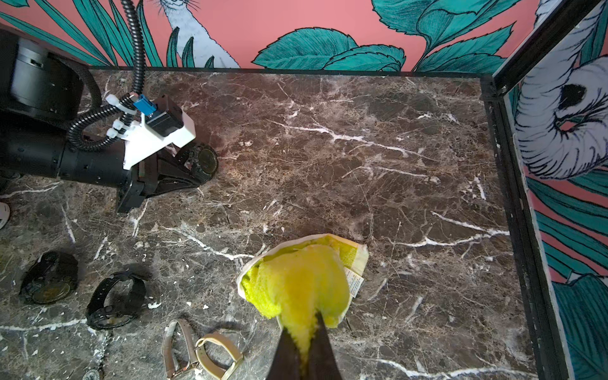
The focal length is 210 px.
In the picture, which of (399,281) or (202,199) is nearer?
(399,281)

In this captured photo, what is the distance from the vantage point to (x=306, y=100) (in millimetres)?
445

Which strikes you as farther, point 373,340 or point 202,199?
point 202,199

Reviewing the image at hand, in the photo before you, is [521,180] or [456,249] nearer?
[456,249]

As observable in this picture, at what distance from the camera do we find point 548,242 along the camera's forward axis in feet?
1.177

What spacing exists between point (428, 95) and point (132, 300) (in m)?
0.620

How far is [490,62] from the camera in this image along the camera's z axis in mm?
433

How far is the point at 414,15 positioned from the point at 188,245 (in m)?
0.545

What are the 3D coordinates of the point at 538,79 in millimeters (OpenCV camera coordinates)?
(442, -201, 395)

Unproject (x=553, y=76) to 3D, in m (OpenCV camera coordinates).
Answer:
(0.447, -0.196, 0.377)

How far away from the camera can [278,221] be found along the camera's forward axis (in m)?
0.367

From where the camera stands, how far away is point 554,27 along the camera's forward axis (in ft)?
1.144

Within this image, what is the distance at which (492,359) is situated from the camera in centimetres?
28.6

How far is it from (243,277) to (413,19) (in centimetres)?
50.5

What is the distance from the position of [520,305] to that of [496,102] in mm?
341

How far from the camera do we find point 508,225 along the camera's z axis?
0.339 metres

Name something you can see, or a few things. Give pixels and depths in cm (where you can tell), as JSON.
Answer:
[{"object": "yellow cloth", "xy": [295, 280]}, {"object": "marble table", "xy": [378, 148], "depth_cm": 39.8}]

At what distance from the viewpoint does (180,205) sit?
38.9cm
